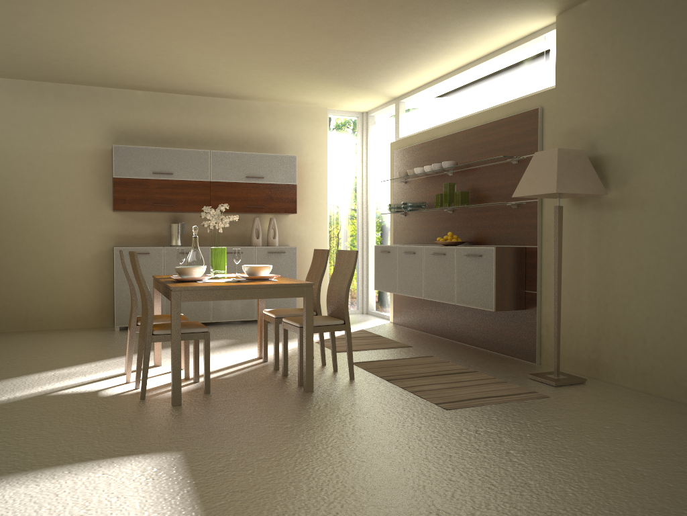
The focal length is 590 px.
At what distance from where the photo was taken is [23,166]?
708cm

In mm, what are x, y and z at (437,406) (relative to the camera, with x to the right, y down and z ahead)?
(617, 980, 3923)

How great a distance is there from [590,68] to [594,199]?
104cm

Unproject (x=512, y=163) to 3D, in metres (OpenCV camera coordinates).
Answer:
(1.57, -0.88, 5.53)

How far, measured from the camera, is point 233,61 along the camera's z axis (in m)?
6.33

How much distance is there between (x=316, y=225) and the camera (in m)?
8.51

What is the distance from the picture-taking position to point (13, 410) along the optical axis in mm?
3843

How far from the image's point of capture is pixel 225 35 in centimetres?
552

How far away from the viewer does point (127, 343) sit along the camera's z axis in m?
4.86

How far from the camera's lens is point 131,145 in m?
7.53

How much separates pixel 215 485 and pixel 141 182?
534cm

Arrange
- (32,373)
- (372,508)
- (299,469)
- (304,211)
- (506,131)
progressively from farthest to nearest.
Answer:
(304,211) > (506,131) > (32,373) > (299,469) > (372,508)

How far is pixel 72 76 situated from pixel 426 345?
5055 millimetres

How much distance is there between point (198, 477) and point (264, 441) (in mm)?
544

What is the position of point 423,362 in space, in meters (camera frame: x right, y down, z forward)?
(0.71, 0.94, 5.34)

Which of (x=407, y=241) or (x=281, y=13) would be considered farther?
(x=407, y=241)

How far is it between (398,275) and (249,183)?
7.77ft

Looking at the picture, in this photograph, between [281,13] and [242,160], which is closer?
[281,13]

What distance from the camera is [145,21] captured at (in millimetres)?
5163

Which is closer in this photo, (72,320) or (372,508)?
(372,508)

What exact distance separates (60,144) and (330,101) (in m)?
3.47

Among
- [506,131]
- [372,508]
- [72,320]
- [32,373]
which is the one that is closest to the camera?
[372,508]

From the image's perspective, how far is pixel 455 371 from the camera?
497 centimetres
